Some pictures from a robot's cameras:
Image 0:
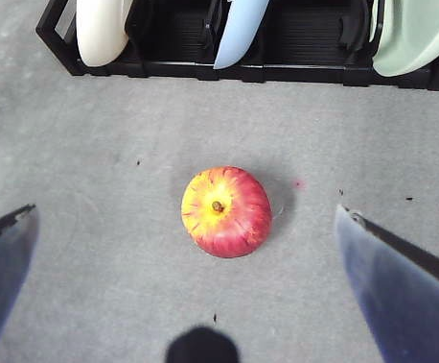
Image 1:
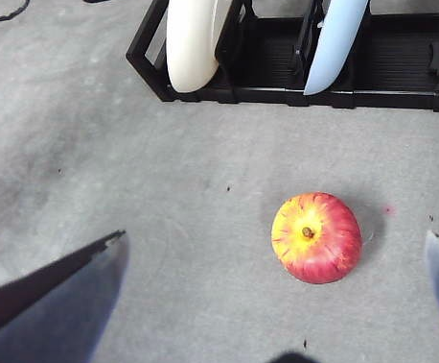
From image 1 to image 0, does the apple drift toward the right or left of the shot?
left

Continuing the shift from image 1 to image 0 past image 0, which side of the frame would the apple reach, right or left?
left

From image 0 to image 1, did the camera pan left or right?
left

